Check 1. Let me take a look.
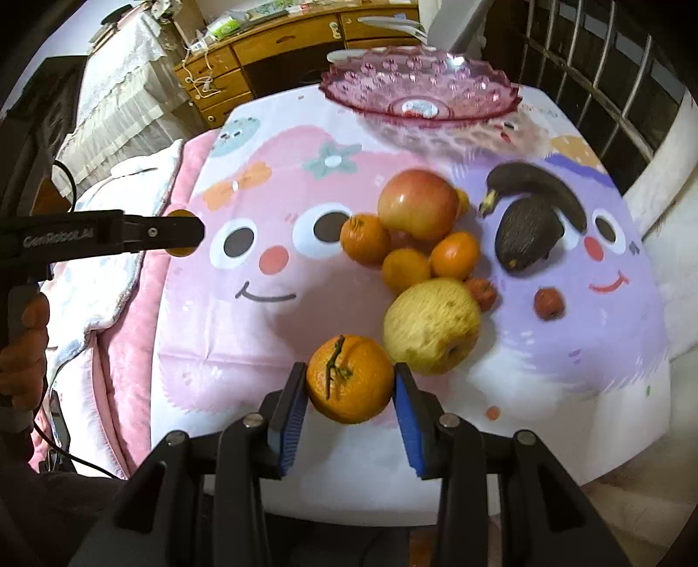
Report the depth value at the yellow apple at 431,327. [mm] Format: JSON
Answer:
{"result_mm": 154}
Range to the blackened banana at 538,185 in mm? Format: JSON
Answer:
{"result_mm": 221}
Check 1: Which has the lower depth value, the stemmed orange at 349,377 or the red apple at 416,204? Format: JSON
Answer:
{"result": "stemmed orange"}
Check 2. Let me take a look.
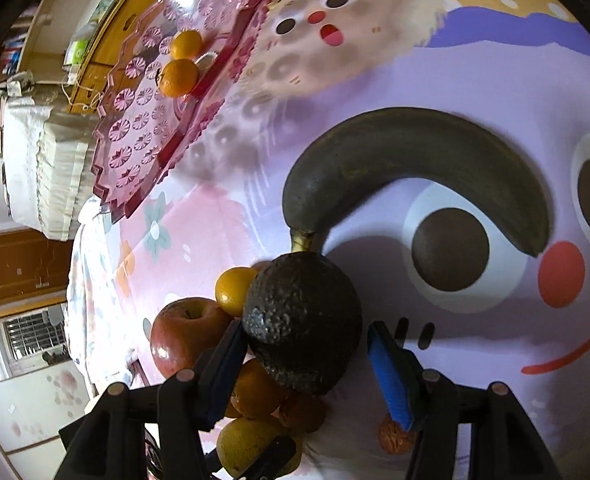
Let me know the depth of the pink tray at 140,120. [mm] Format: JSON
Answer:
{"result_mm": 217}
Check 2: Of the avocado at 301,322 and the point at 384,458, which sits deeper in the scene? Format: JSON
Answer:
{"result": "point at 384,458"}
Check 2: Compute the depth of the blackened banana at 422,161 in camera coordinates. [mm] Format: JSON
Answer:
{"result_mm": 86}
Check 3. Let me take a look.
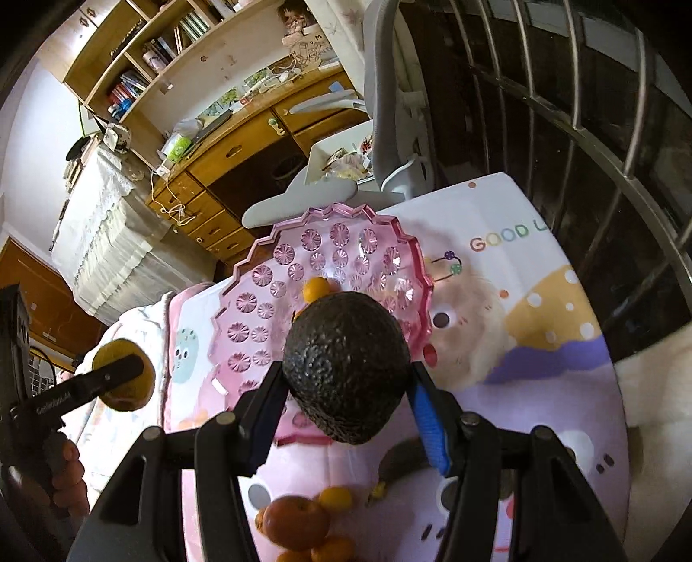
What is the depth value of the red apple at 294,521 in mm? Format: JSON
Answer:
{"result_mm": 171}
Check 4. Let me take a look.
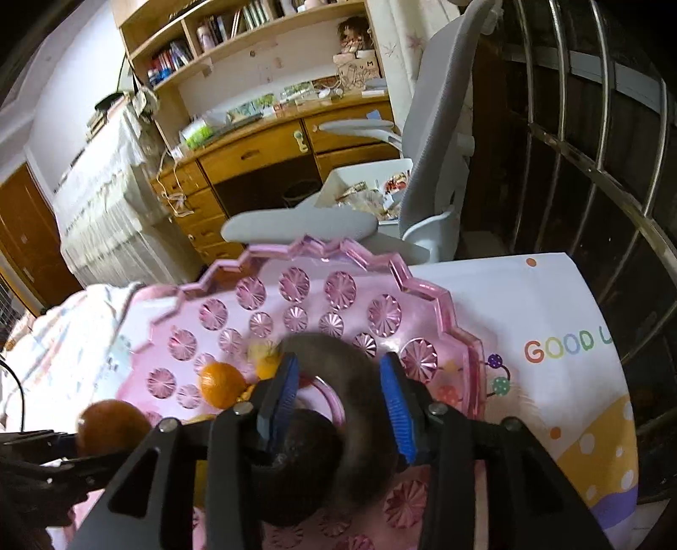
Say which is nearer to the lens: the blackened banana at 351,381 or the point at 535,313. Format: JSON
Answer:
{"result": "blackened banana at 351,381"}
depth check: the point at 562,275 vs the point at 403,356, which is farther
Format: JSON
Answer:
{"result": "point at 562,275"}
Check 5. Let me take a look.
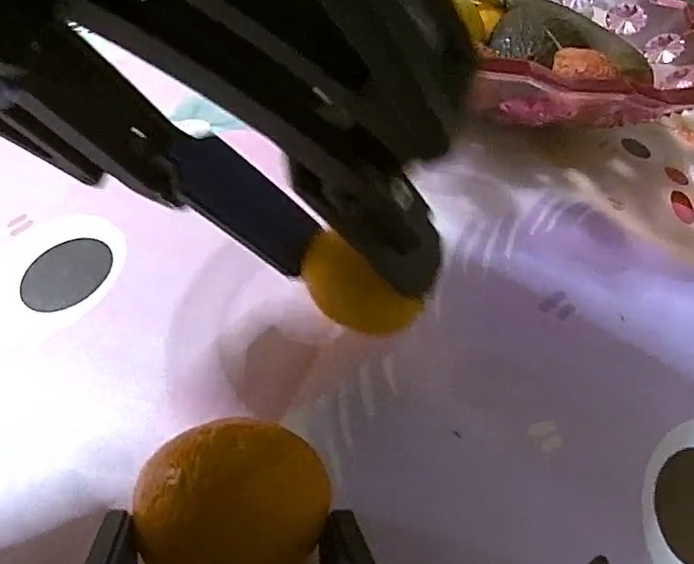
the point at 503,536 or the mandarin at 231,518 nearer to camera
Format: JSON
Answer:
{"result": "mandarin at 231,518"}
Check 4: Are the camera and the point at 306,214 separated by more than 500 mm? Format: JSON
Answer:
{"result": false}
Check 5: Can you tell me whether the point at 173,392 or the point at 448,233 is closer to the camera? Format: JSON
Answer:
{"result": "point at 173,392"}
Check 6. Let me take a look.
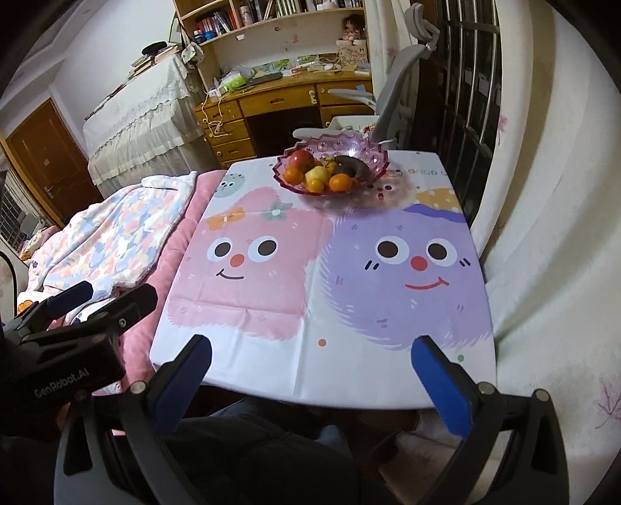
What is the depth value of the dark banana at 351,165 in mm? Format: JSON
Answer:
{"result_mm": 525}
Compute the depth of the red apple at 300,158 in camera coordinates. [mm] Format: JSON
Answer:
{"result_mm": 507}
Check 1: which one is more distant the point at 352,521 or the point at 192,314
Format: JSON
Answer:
{"result": "point at 192,314"}
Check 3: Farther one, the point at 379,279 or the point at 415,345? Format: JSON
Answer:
{"result": "point at 379,279"}
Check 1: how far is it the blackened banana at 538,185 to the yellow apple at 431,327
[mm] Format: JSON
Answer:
{"result_mm": 225}
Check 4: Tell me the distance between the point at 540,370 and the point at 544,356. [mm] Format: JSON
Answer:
{"result_mm": 13}
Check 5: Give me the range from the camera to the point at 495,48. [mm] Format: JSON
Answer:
{"result_mm": 226}
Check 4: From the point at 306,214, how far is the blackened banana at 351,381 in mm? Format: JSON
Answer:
{"result_mm": 249}
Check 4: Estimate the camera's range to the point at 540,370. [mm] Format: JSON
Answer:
{"result_mm": 151}
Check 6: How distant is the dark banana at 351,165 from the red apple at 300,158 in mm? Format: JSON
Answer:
{"result_mm": 121}
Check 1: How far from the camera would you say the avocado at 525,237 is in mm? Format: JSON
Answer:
{"result_mm": 182}
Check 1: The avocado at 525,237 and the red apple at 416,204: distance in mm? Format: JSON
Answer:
{"result_mm": 99}
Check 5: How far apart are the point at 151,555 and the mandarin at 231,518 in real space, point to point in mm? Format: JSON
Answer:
{"result_mm": 20}
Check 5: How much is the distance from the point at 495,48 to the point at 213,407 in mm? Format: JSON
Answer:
{"result_mm": 193}
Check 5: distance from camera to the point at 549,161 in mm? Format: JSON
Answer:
{"result_mm": 245}
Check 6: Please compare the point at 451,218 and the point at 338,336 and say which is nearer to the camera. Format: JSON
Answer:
{"result": "point at 338,336"}
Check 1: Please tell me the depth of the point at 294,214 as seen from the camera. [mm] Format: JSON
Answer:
{"result_mm": 278}
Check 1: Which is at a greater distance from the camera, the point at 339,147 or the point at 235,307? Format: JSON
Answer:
{"result": "point at 339,147"}
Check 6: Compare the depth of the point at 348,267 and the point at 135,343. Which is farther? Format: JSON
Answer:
{"result": "point at 135,343"}
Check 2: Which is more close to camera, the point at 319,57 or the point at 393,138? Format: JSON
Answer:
{"result": "point at 393,138"}
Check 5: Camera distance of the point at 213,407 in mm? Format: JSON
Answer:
{"result_mm": 157}
